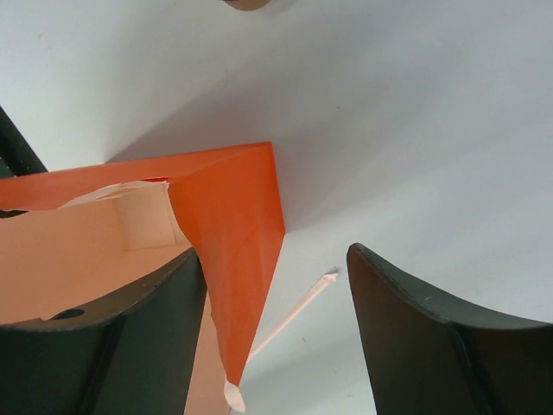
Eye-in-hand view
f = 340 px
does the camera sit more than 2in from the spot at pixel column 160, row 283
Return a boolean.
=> true
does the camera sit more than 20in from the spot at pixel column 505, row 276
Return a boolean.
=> false
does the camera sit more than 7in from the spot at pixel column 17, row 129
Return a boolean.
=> true
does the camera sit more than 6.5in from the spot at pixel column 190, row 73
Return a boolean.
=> true
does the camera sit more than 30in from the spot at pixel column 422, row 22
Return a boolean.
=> false
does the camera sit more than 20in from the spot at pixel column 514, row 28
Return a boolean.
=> false
